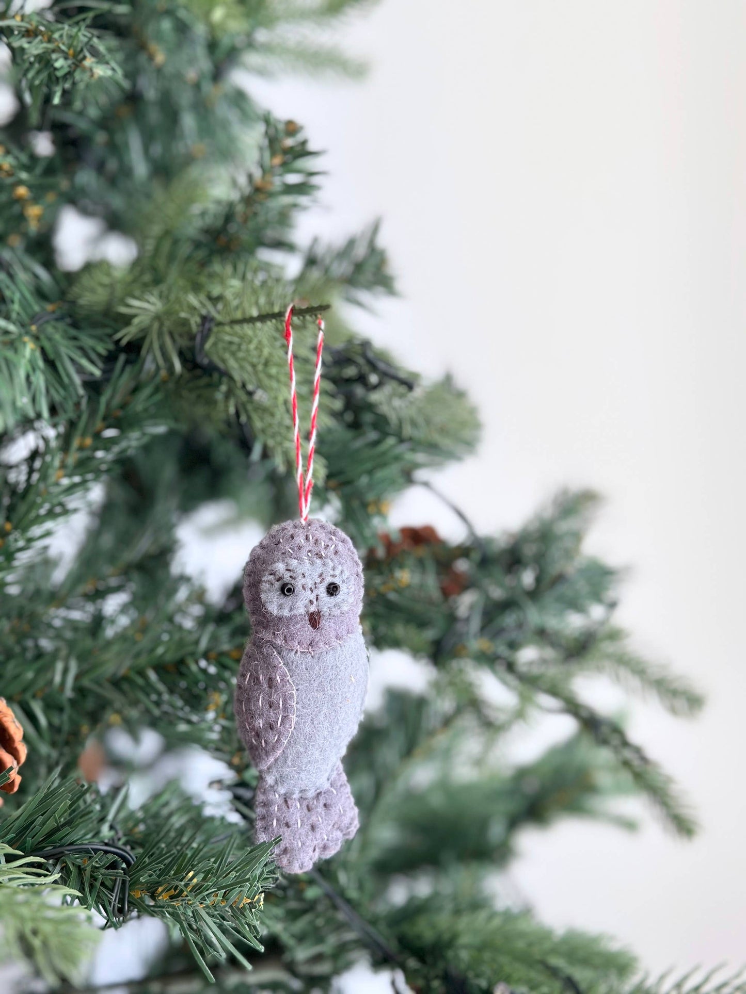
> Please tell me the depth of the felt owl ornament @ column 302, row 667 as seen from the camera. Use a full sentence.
From where the picture was taken, the felt owl ornament @ column 302, row 667 is about 15.0 inches away.
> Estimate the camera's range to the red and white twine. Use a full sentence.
The picture puts the red and white twine at a depth of 15.2 inches.
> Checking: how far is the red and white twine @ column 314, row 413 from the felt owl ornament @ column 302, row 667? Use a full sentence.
The real-world distance between the red and white twine @ column 314, row 413 and the felt owl ornament @ column 302, row 667 is approximately 2.7 inches.
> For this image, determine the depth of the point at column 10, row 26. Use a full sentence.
From the viewpoint of this photo, the point at column 10, row 26 is 15.4 inches away.
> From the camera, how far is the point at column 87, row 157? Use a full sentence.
Measured from the camera, the point at column 87, row 157 is 20.7 inches away.
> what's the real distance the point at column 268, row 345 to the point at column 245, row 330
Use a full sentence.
A straight line from the point at column 268, row 345 to the point at column 245, row 330 would be 0.3 inches long.
